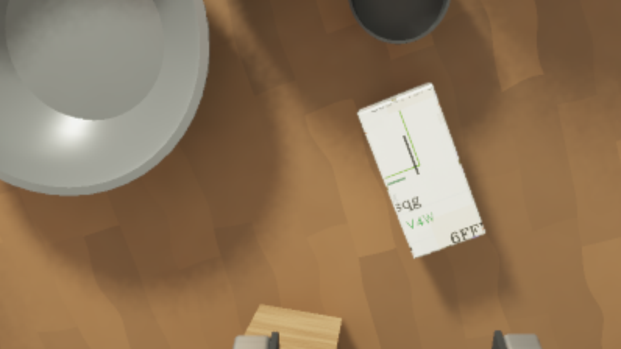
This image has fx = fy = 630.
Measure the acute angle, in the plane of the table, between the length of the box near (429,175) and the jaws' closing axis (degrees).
68°

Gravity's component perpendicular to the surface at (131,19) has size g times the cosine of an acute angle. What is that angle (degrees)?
0°

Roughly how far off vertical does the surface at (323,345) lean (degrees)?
0°

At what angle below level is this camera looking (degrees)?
77°

